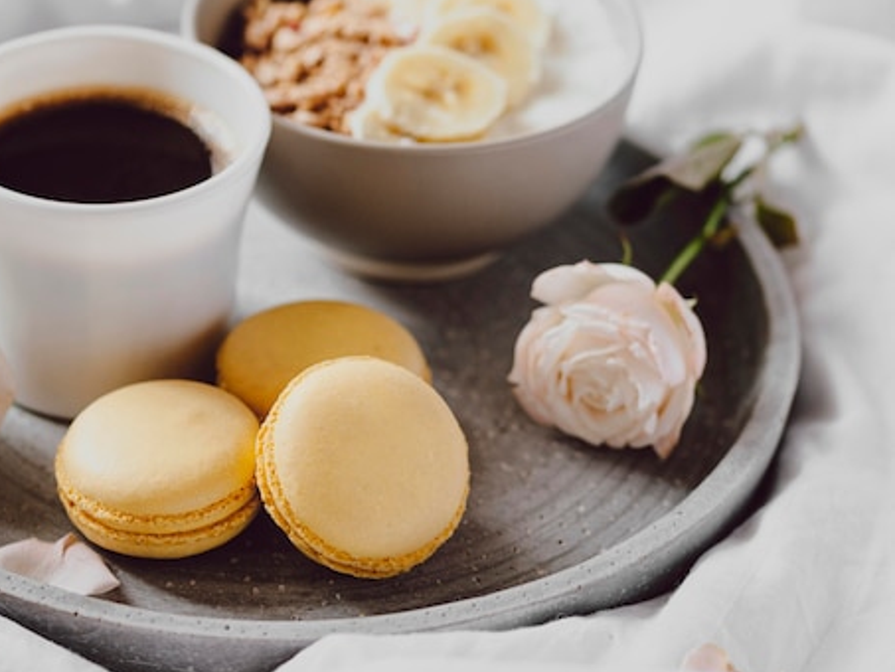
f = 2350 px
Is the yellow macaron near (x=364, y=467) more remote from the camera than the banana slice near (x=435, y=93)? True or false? False.
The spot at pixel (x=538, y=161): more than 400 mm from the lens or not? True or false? True.
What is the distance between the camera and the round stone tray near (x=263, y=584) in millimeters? 536
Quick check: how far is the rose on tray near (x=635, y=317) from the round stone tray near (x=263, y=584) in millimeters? 109
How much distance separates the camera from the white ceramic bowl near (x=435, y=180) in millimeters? 588
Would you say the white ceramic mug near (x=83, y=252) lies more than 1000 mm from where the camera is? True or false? False.
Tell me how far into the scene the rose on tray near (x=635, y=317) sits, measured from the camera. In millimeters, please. 556
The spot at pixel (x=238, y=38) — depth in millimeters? 655
